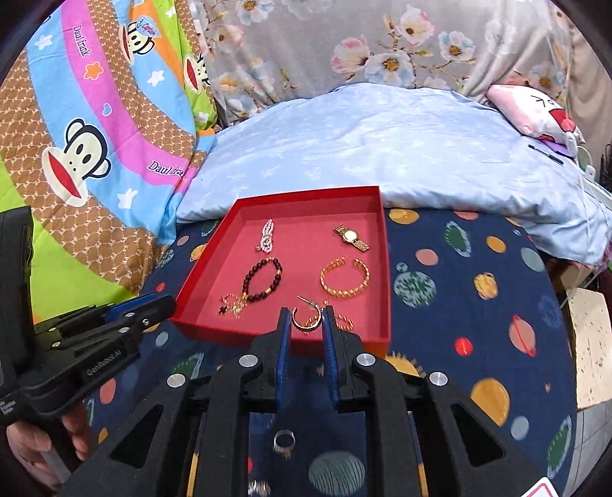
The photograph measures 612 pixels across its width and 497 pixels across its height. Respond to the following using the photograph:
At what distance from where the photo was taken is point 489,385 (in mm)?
154

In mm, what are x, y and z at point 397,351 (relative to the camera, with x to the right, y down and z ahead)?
(89, 93, 210)

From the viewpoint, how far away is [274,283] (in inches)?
11.86

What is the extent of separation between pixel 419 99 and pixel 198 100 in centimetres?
88.4

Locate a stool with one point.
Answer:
[587,344]

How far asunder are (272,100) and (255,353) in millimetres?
1189

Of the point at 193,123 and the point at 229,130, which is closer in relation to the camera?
the point at 193,123

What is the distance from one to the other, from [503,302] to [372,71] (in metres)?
1.028

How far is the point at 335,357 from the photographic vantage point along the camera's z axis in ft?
0.273

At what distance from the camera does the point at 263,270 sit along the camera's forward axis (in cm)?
32.9

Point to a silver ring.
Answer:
(284,442)

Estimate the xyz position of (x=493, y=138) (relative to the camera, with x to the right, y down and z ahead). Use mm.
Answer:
(535, -341, 458)

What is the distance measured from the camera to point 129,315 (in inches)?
4.66

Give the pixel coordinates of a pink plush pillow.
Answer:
(536,111)

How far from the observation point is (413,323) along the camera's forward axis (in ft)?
0.743

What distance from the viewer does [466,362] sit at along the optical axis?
179 mm

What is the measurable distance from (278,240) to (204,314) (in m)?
0.157

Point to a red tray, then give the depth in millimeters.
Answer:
(385, 268), 237 millimeters

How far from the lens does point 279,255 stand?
0.342m

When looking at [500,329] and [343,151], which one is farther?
[343,151]

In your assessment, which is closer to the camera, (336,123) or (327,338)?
(327,338)
